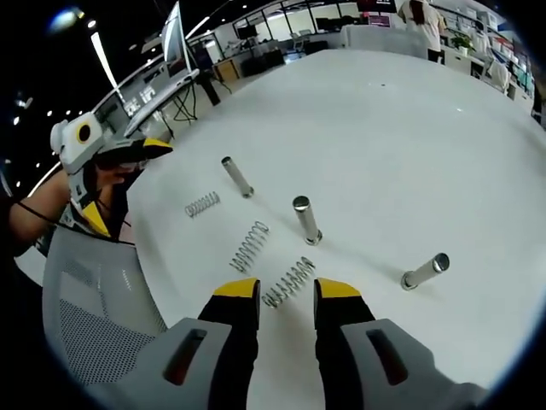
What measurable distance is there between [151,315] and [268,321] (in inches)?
6.95

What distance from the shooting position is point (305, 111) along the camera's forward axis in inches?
12.18

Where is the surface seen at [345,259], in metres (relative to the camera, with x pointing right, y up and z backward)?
(0.055, -0.048, -0.142)

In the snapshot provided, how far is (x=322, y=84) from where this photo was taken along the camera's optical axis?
37.9cm

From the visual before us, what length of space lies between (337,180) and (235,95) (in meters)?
0.535

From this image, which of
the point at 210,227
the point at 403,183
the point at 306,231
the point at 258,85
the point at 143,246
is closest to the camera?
the point at 306,231

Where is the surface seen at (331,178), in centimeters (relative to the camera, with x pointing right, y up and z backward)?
(5.7, 2.8, -19.8)

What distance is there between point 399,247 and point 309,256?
0.083 metres

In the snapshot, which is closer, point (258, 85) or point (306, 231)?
point (306, 231)

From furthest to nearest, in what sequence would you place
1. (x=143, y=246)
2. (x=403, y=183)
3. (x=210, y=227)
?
(x=143, y=246) → (x=210, y=227) → (x=403, y=183)

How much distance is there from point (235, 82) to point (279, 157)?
15.818 feet

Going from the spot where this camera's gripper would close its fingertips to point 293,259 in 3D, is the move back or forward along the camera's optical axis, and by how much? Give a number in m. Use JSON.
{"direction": "forward", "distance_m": 0.031}

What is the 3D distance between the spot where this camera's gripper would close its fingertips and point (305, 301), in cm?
2.6

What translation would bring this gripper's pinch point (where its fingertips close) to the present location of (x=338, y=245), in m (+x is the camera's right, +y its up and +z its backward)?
(0.047, 0.024, -0.026)

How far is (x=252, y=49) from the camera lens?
3.519 meters

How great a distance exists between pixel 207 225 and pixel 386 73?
0.590 m

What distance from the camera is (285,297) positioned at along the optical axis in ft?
0.452

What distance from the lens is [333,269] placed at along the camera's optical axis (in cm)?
14.1

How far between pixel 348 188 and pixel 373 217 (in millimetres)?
43

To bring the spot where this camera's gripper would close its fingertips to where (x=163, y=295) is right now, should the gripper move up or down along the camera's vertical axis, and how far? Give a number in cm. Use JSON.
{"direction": "down", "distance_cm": 5.4}

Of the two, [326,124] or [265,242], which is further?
[326,124]

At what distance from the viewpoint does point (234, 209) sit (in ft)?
0.704

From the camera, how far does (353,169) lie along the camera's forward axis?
19.5 cm

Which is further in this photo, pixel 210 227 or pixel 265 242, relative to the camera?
pixel 210 227

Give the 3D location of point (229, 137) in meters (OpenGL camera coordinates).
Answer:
(-0.103, 0.132, -0.338)

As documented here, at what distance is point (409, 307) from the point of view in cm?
9.8

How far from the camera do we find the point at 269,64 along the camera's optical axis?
3.844 meters
